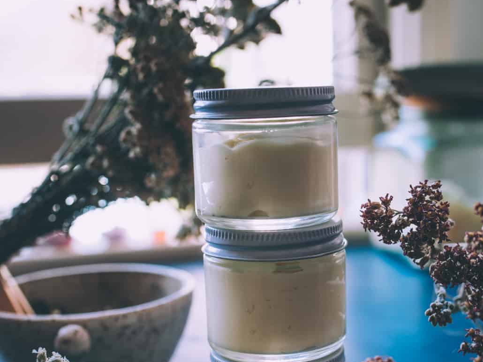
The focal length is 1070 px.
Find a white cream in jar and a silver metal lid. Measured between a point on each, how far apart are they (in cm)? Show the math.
White cream in jar: pixel (264, 157), depth ≈ 37.7 cm
Silver metal lid: pixel (275, 243), depth ≈ 38.2 cm
Difference in the image plane ≈ 3.0 cm
Depth difference = 38.2 - 37.7 = 0.5 cm
Straight-line distance = sqrt(difference in the image plane^2 + depth difference^2) = sqrt(3.0^2 + 0.5^2) = 3.0 cm
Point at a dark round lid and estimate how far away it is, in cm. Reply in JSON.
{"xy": [263, 102], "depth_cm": 37.3}
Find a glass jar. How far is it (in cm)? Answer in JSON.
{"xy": [456, 157], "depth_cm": 84.9}
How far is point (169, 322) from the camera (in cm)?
47.8
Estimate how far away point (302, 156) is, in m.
0.380
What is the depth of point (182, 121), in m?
0.456
